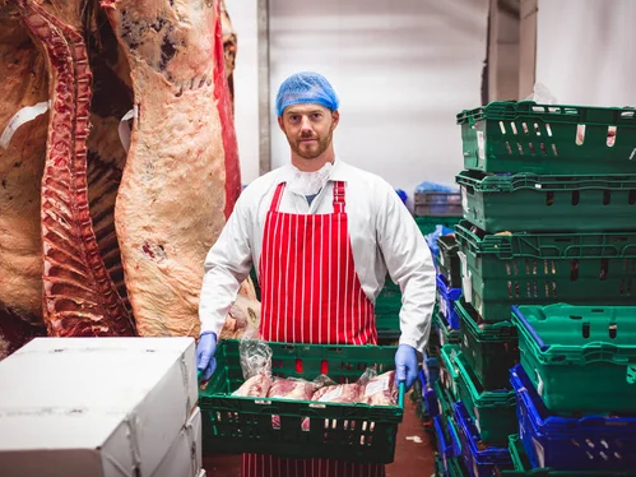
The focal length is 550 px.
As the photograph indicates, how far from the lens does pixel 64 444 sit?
102 centimetres

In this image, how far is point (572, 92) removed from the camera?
3965mm

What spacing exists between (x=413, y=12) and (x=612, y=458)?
19.4 ft

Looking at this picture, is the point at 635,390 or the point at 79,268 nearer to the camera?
the point at 635,390

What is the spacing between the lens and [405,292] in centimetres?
226

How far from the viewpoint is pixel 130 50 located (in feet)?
8.34

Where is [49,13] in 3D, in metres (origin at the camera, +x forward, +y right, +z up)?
(2.40, -1.16, 0.97)

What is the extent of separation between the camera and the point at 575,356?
161cm

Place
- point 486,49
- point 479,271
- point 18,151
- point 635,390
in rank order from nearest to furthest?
point 635,390, point 479,271, point 18,151, point 486,49

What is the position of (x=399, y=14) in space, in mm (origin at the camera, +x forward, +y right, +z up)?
(6537, 967, 2648)

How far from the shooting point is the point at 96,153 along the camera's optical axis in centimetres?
308

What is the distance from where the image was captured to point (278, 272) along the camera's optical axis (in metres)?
2.31

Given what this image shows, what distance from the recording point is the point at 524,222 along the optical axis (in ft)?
7.26

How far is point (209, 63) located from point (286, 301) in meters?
1.26

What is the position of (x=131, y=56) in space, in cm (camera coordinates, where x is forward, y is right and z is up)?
(255, -85, 83)

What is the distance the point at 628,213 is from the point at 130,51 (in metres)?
2.26

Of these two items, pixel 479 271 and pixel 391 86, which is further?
pixel 391 86

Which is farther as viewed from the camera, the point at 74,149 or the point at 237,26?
the point at 237,26

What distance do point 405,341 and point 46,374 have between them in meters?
1.24

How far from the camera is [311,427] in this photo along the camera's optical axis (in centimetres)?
160

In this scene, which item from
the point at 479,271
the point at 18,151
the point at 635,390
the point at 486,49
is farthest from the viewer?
the point at 486,49

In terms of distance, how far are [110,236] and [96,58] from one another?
3.22 feet

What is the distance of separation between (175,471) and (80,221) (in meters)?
1.50
